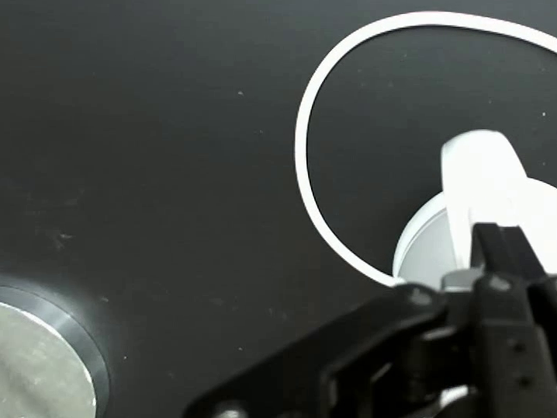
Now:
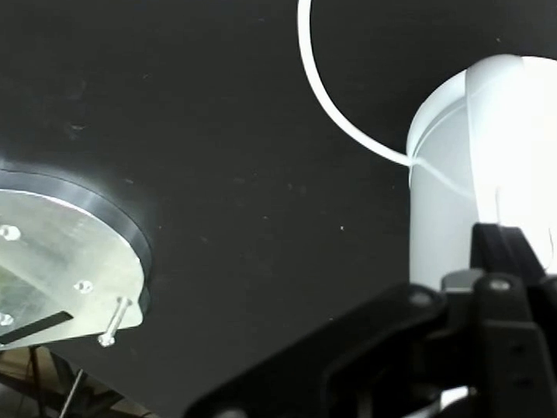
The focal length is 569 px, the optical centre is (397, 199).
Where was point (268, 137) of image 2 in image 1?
[255, 254]
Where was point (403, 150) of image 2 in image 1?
[389, 272]
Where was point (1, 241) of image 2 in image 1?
out of view
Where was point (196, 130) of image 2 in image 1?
[184, 243]
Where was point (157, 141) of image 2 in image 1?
[143, 254]
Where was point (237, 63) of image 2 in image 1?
[235, 173]
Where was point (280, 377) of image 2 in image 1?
on the gripper
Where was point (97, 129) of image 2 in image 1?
[85, 239]
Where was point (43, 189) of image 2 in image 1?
[14, 301]
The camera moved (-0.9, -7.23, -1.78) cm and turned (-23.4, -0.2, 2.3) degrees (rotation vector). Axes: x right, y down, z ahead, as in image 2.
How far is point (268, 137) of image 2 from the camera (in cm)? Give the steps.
Same point in image 1: (255, 254)
Lens distortion: small
Without the rotation = (255, 254) rotated by (23.4, 0.2, -2.3) degrees = (249, 22)
Disparity in y = 22 − 137 = -115 px
Pixels from centre = 22 − 199 = -177 px
Depth = (focal length × move down − pixels from centre × move ahead) / disparity = (569 × (-7.23) − (-177) × (-1.78)) / (-115) = (-4113.87 − 315.06) / (-115) = -4428.93 / (-115) = 38.5 cm
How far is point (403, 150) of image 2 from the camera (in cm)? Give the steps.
Same point in image 1: (389, 272)
Lens distortion: small
Without the rotation = (389, 272) rotated by (23.4, 0.2, -2.3) degrees = (389, 35)
Disparity in y = 35 − 150 = -115 px
Pixels from centre = 35 − 199 = -164 px
Depth = (focal length × move down − pixels from centre × move ahead) / disparity = (569 × (-7.23) − (-164) × (-1.78)) / (-115) = (-4113.87 − 291.92) / (-115) = -4405.79 / (-115) = 38.3 cm
